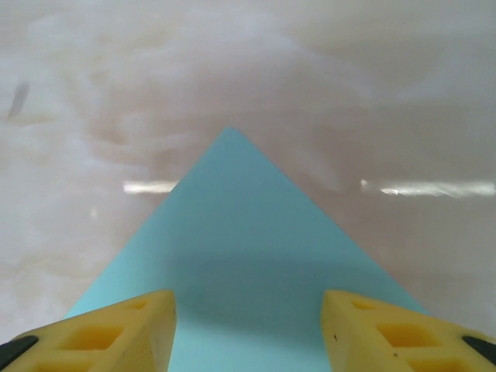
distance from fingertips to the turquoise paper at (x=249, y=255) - 1.5 cm
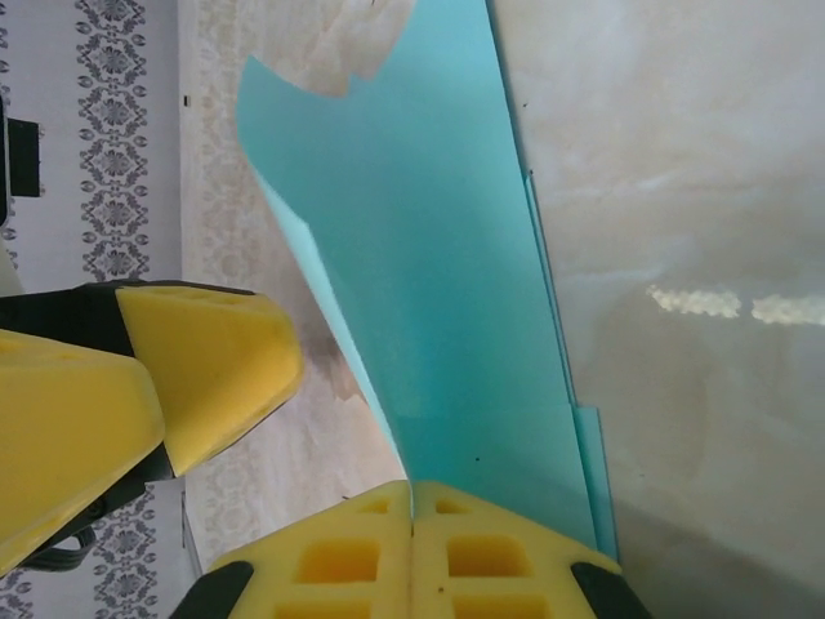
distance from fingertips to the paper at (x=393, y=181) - 7.4 cm
